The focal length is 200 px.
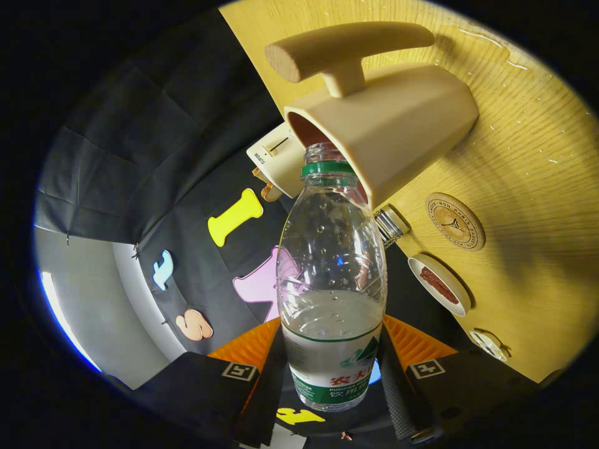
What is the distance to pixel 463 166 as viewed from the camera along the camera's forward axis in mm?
137

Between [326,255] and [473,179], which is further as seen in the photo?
[473,179]

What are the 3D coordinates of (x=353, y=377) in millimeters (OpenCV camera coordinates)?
(26, 104, 85)

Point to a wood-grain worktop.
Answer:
[541,187]

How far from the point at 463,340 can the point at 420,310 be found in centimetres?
28.7

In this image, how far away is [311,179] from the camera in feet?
0.344

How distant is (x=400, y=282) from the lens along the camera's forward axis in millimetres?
601

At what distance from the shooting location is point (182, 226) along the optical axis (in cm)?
91.9

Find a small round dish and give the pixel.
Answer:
[440,284]

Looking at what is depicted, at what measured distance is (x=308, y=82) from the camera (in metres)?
0.331

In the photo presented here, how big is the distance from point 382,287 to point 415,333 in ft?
0.143

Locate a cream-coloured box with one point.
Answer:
[275,157]

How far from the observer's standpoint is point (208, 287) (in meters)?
0.824

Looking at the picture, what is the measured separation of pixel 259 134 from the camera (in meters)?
0.866

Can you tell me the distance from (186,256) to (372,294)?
3.284ft

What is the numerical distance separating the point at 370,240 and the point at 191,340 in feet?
4.194

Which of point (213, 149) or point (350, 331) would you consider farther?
point (213, 149)

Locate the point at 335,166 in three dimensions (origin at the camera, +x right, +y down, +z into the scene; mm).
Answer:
(17, -33, 98)

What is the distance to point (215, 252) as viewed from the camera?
2.708 feet

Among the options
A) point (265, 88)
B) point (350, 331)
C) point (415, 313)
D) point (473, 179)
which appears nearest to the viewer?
point (350, 331)
